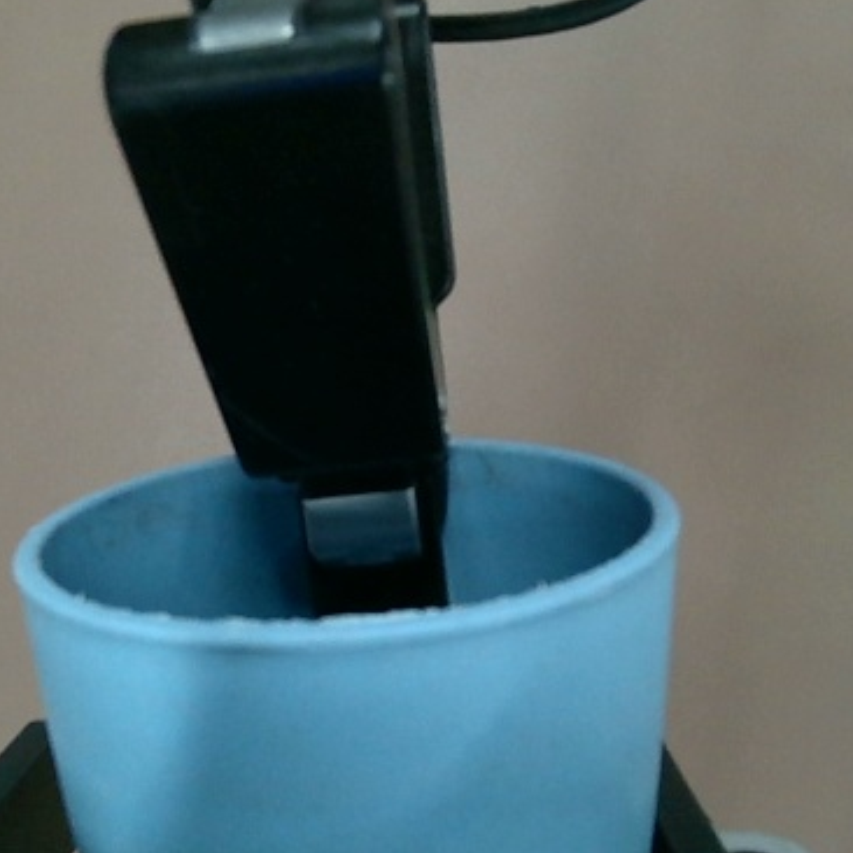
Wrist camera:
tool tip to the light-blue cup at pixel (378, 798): 0.077 m.
